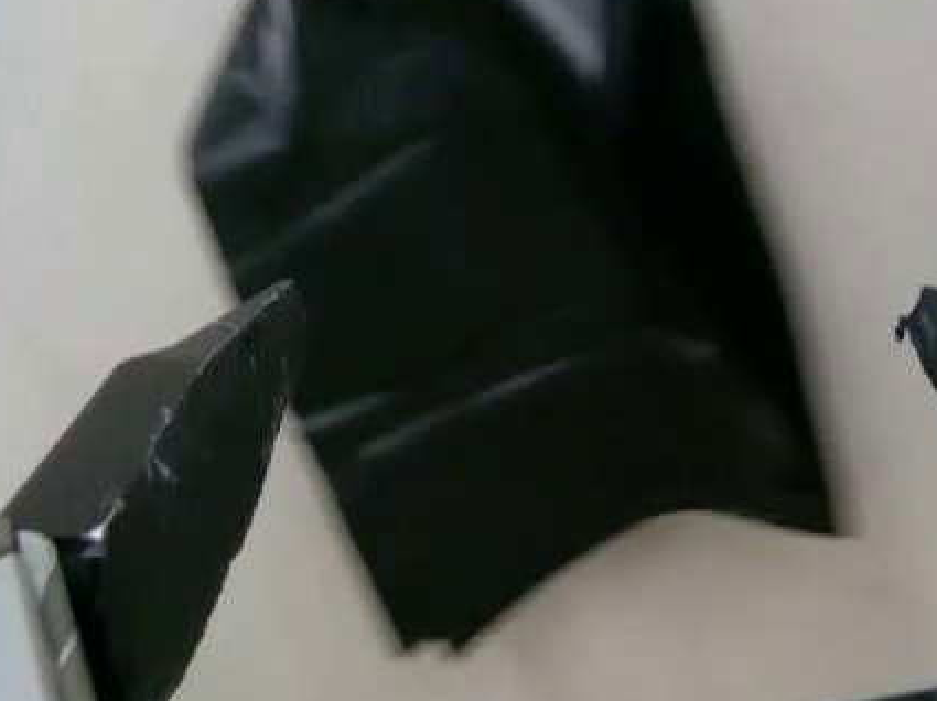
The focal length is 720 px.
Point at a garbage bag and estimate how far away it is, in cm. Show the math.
Location: (459, 133)
Edges: (222, 246), (718, 97)
Apparent span = sqrt((718 - 222)^2 + (246 - 97)^2) = 518 px
Real span ≈ 28.5 cm
Distance from the camera = focal length * real span / apparent span = 720 * 28.5 / 518 = 39.6 cm
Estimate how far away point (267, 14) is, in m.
0.386
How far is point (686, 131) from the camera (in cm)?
35.7
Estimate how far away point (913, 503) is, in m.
0.459
